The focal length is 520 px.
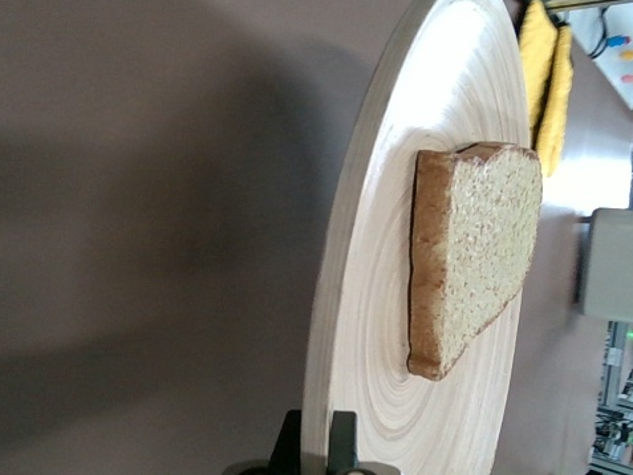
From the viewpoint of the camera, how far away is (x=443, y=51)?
8.56 inches

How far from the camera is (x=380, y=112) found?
0.463 ft

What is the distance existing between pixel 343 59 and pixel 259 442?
0.840 feet

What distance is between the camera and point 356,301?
0.190 meters

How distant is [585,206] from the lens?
1094 millimetres

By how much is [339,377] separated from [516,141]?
0.656 feet

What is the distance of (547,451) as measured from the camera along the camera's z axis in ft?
3.494

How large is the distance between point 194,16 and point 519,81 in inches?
6.86

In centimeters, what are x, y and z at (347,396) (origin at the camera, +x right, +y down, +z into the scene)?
(1.1, 6.0, 19.0)

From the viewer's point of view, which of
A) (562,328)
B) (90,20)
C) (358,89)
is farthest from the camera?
(562,328)

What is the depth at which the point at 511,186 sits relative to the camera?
27.1cm

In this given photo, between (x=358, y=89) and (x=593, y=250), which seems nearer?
(x=358, y=89)

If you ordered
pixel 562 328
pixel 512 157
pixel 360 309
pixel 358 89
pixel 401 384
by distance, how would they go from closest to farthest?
pixel 360 309 < pixel 401 384 < pixel 512 157 < pixel 358 89 < pixel 562 328

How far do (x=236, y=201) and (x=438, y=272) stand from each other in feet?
0.395

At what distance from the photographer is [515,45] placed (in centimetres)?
26.3

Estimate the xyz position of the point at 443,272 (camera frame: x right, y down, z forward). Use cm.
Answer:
(5.7, 1.6, 22.6)

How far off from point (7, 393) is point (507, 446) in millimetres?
783

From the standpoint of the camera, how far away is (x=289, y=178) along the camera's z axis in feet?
1.048

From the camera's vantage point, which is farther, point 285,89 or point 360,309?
point 285,89

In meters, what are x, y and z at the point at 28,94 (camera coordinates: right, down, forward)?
(-0.107, -0.053, 0.201)

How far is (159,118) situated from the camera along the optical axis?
0.246 m

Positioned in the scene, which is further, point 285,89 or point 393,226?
point 285,89
